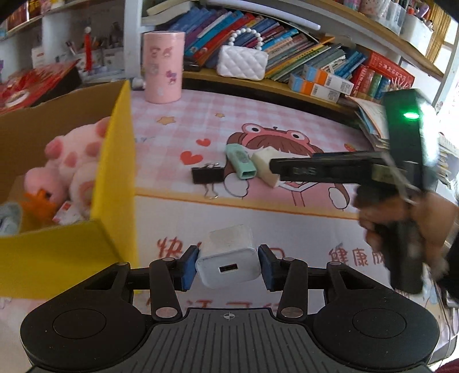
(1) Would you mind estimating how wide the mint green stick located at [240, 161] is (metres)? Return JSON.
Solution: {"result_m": 0.029}
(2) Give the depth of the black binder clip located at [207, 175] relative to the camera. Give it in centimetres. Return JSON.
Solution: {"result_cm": 28.3}
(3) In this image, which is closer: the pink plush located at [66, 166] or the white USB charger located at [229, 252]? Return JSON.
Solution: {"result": "white USB charger"}
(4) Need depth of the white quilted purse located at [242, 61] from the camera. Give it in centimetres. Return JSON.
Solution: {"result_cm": 47.0}
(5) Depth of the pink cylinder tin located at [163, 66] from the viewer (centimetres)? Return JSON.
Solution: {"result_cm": 36.8}
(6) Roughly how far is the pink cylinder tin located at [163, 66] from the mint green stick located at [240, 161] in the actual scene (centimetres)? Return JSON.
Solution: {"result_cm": 27.8}
